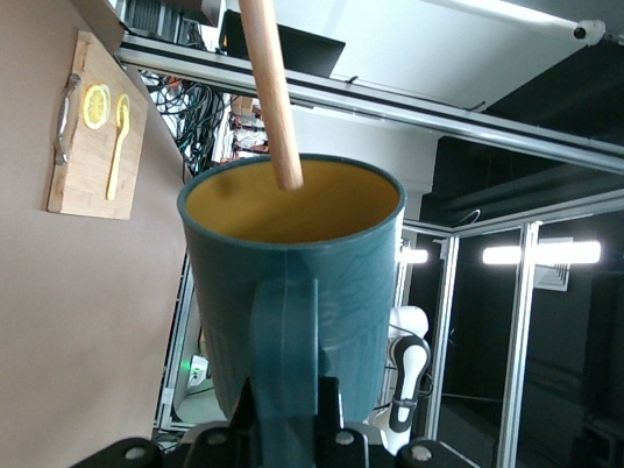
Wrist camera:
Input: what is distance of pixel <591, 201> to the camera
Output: 1239 mm
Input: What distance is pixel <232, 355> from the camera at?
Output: 143 mm
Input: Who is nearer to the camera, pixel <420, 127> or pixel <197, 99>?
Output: pixel <420, 127>
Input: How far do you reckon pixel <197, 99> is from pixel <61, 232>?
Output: 796 mm
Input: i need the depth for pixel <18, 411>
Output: 592 mm
